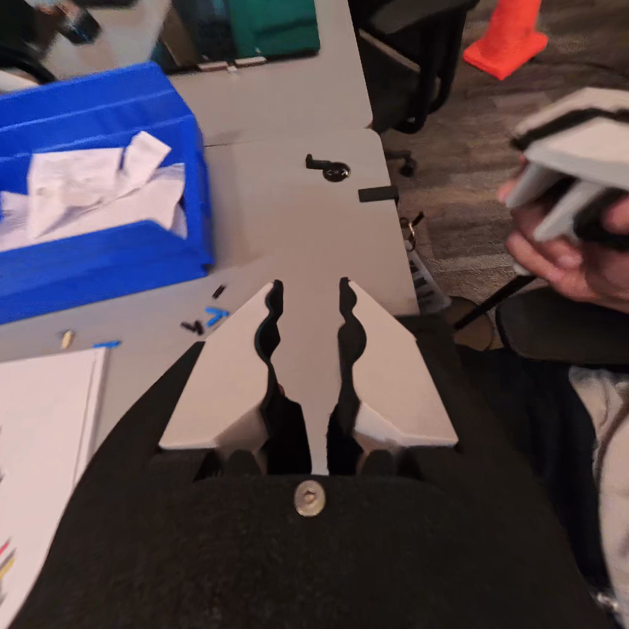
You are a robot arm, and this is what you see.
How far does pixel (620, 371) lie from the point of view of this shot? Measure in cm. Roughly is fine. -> It's roughly 30 cm from the lens.
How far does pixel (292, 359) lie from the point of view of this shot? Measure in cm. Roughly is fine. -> It's roughly 25 cm from the lens.
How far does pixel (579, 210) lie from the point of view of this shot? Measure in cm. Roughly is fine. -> It's roughly 14 cm from the lens.
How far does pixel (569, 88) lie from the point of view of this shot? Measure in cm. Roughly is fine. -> It's roughly 137 cm from the lens.
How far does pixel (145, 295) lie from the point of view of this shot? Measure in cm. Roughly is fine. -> It's roughly 29 cm from the lens.
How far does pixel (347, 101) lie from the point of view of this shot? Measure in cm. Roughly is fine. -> It's roughly 39 cm from the lens.
